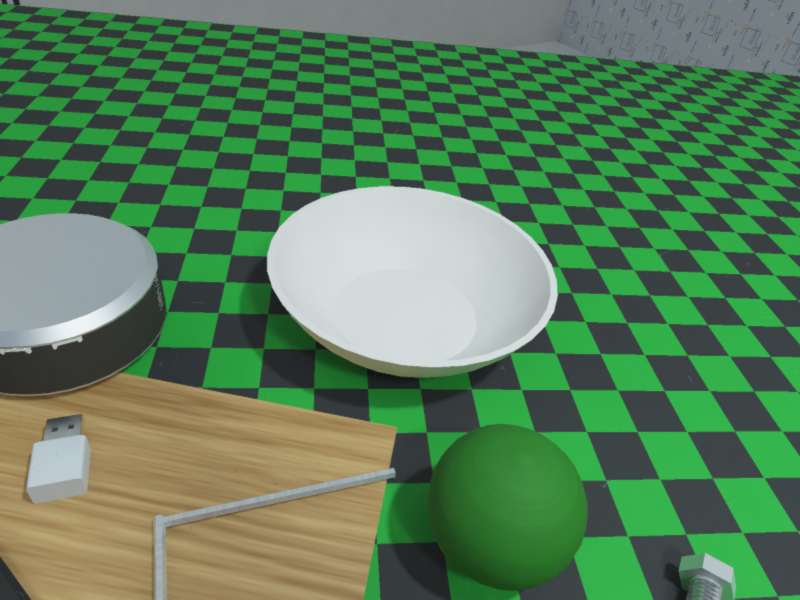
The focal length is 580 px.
Can you estimate how far the bowl located at 411,280 is from the surface at 230,164?
0.162 m
How far does the camera sit from the hex key located at 236,507?
0.201 m
How far does the ball located at 507,507 lie from the point of view of this shot?
0.165 m
Which is further off, the bowl located at 411,280 or the plug located at 60,461?
The bowl
Say whether the surface at 506,287 sits closer to the lens than the surface at 132,261 does. Reply YES or NO.
NO
Does the surface at 598,263 fall at a range of less than 0.5 m from the camera? Reply YES or NO.
YES
